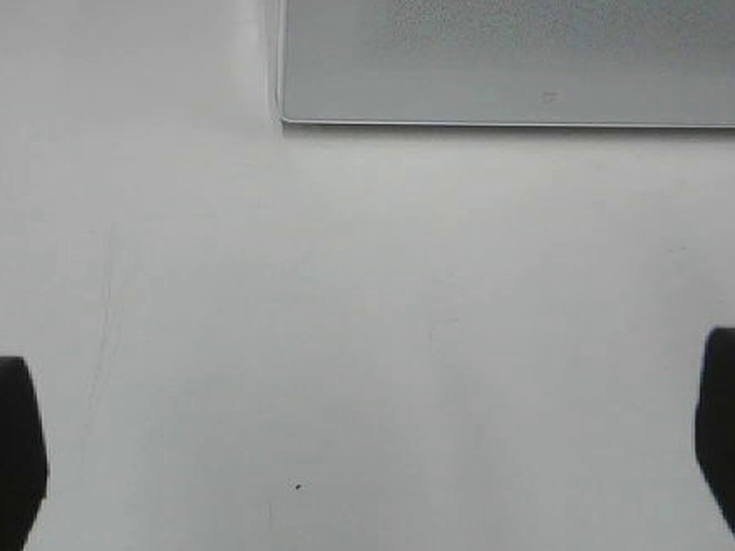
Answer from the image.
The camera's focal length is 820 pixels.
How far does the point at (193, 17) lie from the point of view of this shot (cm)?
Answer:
It's roughly 60 cm from the lens.
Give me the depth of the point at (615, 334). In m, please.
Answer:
Approximately 0.45 m.
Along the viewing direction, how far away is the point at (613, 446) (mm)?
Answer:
I'd estimate 405 mm.
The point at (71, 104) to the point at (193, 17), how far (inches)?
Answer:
Around 5 in, point to point.
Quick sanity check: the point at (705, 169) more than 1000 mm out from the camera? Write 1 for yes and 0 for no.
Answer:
0
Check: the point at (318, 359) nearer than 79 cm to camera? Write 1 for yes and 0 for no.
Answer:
1
